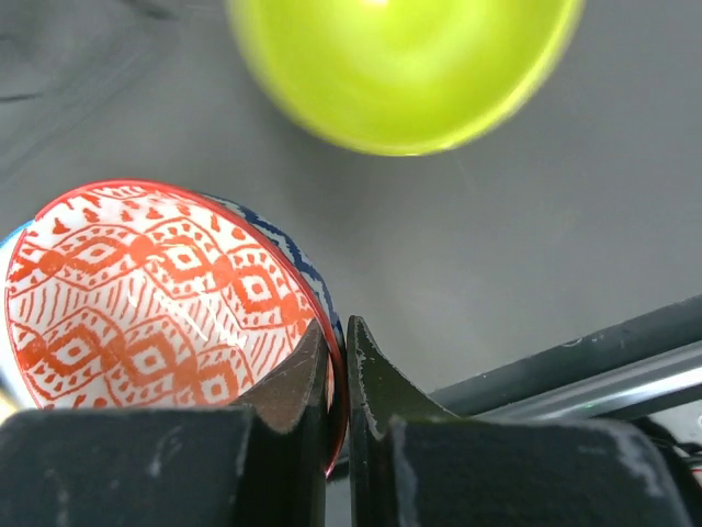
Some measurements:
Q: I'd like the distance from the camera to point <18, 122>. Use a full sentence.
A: Point <18, 122> has a depth from the camera of 0.24 m.
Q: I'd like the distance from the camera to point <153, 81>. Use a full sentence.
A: Point <153, 81> has a depth from the camera of 0.22 m.
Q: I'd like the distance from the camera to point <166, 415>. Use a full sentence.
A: Point <166, 415> has a depth from the camera of 0.03 m.
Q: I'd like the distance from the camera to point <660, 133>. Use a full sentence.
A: Point <660, 133> has a depth from the camera of 0.19 m.
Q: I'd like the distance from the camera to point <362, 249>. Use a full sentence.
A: Point <362, 249> has a depth from the camera of 0.23 m.
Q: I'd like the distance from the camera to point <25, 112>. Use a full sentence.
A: Point <25, 112> has a depth from the camera of 0.24 m.
